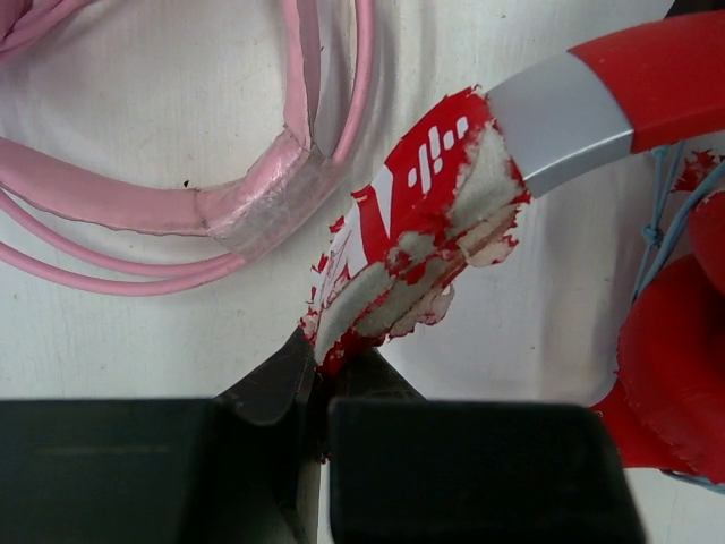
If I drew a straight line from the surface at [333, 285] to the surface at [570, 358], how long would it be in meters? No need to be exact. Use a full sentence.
A straight line from the surface at [333, 285] to the surface at [570, 358] would be 0.14 m long.

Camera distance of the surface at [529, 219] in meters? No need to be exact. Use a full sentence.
The depth at the surface at [529, 219] is 0.18 m.

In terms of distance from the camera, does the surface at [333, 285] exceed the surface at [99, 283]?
no

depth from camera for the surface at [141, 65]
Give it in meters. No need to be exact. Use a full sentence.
Looking through the camera, the surface at [141, 65] is about 0.19 m away.

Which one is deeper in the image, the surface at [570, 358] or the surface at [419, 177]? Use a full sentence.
Out of the surface at [419, 177] and the surface at [570, 358], the one further from the camera is the surface at [570, 358].

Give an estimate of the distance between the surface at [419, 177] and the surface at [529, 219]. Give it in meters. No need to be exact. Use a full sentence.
A straight line from the surface at [419, 177] to the surface at [529, 219] would be 0.12 m long.

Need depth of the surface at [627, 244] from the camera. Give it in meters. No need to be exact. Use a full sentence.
The surface at [627, 244] sits 0.18 m from the camera.

